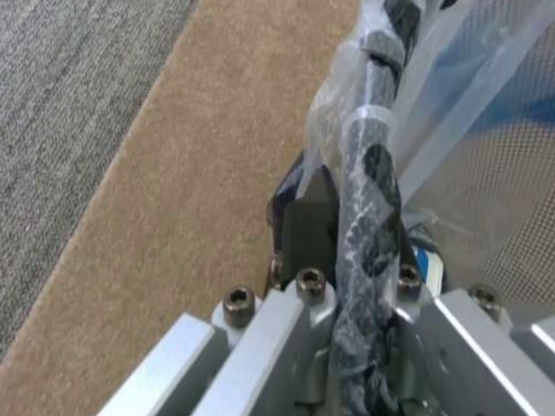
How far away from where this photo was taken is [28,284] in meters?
0.381

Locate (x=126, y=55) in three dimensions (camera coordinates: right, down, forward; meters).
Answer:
(-0.192, -0.146, 0.466)

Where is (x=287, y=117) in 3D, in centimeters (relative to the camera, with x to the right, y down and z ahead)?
(1.4, -8.8, 46.9)

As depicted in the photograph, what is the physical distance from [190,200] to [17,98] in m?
0.220

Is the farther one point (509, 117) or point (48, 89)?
point (48, 89)

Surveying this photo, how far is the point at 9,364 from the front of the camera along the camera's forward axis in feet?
1.160

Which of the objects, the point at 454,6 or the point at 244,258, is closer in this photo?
the point at 454,6

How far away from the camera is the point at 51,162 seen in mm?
416

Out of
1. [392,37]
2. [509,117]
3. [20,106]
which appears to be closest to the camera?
[392,37]

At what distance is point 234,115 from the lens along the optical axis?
0.459 meters

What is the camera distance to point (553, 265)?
200mm

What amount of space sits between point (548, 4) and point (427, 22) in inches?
3.60

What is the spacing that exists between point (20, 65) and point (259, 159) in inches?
11.63

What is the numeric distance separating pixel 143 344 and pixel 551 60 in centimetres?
37.7

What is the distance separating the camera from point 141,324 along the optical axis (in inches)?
14.90

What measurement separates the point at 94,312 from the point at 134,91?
8.01 inches

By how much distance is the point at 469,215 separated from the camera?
9.45 inches

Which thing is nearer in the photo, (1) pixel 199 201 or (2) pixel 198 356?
(2) pixel 198 356

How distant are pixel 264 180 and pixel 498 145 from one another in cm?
27.5

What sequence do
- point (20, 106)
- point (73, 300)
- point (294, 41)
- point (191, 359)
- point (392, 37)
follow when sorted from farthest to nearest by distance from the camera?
point (294, 41) → point (20, 106) → point (73, 300) → point (392, 37) → point (191, 359)

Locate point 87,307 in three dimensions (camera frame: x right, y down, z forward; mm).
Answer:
(-191, 75, 376)

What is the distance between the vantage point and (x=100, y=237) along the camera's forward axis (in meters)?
0.396

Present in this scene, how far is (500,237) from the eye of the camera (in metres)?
0.227
